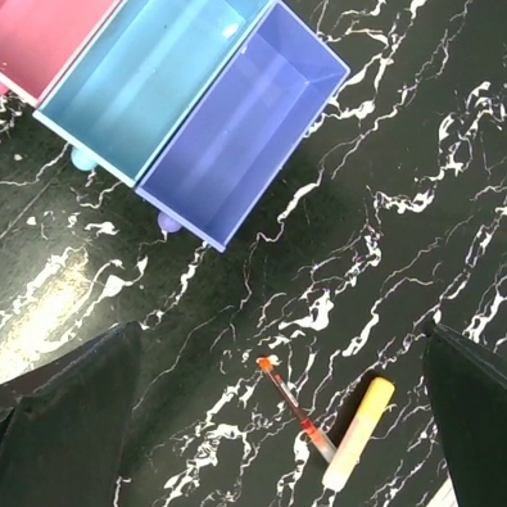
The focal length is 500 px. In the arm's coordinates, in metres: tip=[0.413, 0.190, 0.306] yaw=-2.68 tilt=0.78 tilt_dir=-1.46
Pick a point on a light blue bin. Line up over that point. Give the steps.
Light blue bin: at (191, 10)
Going straight down, the gripper lands at: (170, 238)
Gap right in the picture ≈ 0.022 m
Gap up in the picture ≈ 0.181 m
Picture right, in the arm's axes = (cos(yaw), sin(yaw)) = (cos(-2.68), sin(-2.68)) = (-0.895, -0.445)
Picture up, in the arm's axes = (-sin(yaw), cos(yaw)) = (0.445, -0.895)
Move = gap right · picture right + gap up · picture up = 0.022 · (-0.895, -0.445) + 0.181 · (0.445, -0.895) = (0.061, -0.172) m
New position = tip + move = (0.413, 0.190) + (0.061, -0.172) = (0.474, 0.018) m
Length of the move = √(0.061² + (-0.172)²) = 0.182 m
Lined up to begin with (within 0.02 m)? 0.182 ≥ 0.02, so no
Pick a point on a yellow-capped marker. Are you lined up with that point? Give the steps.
Yellow-capped marker: at (379, 393)
Going straight down, the gripper lands at: (170, 238)
Gap right in the picture ≈ 0.194 m
Gap up in the picture ≈ -0.159 m
Picture right, in the arm's axes = (cos(yaw), sin(yaw)) = (cos(-2.68), sin(-2.68)) = (-0.895, -0.445)
Picture up, in the arm's axes = (-sin(yaw), cos(yaw)) = (0.445, -0.895)
Move = gap right · picture right + gap up · picture up = 0.194 · (-0.895, -0.445) + (-0.159) · (0.445, -0.895) = (-0.244, 0.056) m
New position = tip + move = (0.413, 0.190) + (-0.244, 0.056) = (0.169, 0.246) m
Length of the move = √((-0.244)² + 0.056²) = 0.250 m
Lined up (within 0.02 m)? 0.250 ≥ 0.02, so no
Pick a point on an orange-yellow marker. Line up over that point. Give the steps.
Orange-yellow marker: at (320, 438)
Going straight down, the gripper lands at: (170, 238)
Gap right in the picture ≈ 0.137 m
Gap up in the picture ≈ -0.203 m
Picture right, in the arm's axes = (cos(yaw), sin(yaw)) = (cos(-2.68), sin(-2.68)) = (-0.895, -0.445)
Picture up, in the arm's axes = (-sin(yaw), cos(yaw)) = (0.445, -0.895)
Move = gap right · picture right + gap up · picture up = 0.137 · (-0.895, -0.445) + (-0.203) · (0.445, -0.895) = (-0.213, 0.121) m
New position = tip + move = (0.413, 0.190) + (-0.213, 0.121) = (0.200, 0.311) m
Length of the move = √((-0.213)² + 0.121²) = 0.245 m
Lined up to begin with (within 0.02 m)? 0.245 ≥ 0.02, so no
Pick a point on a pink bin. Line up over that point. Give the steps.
Pink bin: at (19, 10)
Going straight down, the gripper lands at: (170, 238)
Gap right in the picture ≈ -0.102 m
Gap up in the picture ≈ 0.170 m
Picture right, in the arm's axes = (cos(yaw), sin(yaw)) = (cos(-2.68), sin(-2.68)) = (-0.895, -0.445)
Picture up, in the arm's axes = (-sin(yaw), cos(yaw)) = (0.445, -0.895)
Move = gap right · picture right + gap up · picture up = -0.102 · (-0.895, -0.445) + 0.170 · (0.445, -0.895) = (0.167, -0.107) m
New position = tip + move = (0.413, 0.190) + (0.167, -0.107) = (0.580, 0.083) m
Length of the move = √(0.167² + (-0.107)²) = 0.198 m
Lined up to begin with (within 0.02 m)? 0.198 ≥ 0.02, so no
